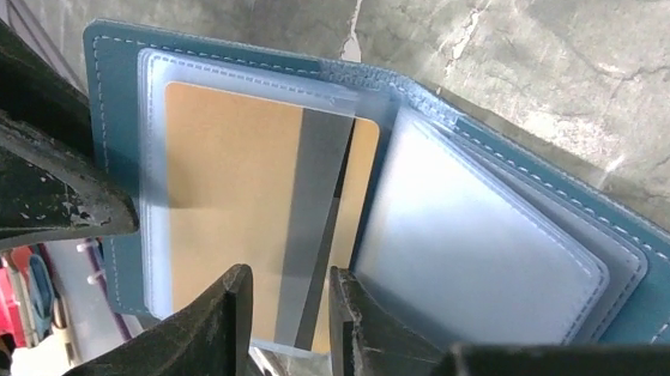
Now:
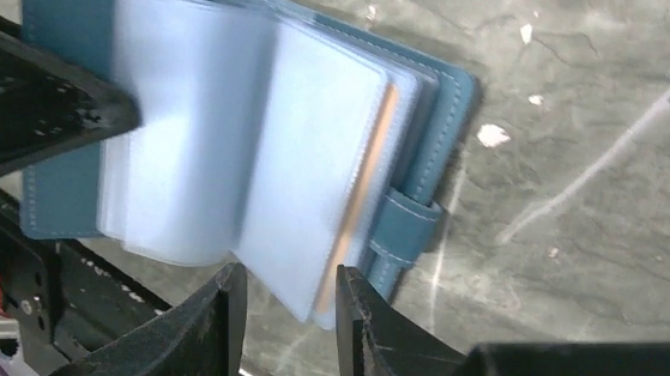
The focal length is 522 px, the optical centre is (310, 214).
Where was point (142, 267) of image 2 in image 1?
hidden
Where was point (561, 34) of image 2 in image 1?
out of view
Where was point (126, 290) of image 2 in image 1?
hidden
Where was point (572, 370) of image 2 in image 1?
on the gripper
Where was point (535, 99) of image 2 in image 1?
out of view
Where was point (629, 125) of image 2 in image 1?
out of view
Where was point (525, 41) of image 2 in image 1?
out of view
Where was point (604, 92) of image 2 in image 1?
out of view
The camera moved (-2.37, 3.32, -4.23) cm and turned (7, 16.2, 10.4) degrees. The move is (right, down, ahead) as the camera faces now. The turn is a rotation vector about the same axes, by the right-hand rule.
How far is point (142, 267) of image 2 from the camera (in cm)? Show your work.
Match in image 1: hidden, so can't triangulate
Estimated depth ≈ 27.2 cm
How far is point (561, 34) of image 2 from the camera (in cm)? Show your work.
Match in image 1: out of view, so can't triangulate
Estimated depth ≈ 13.4 cm
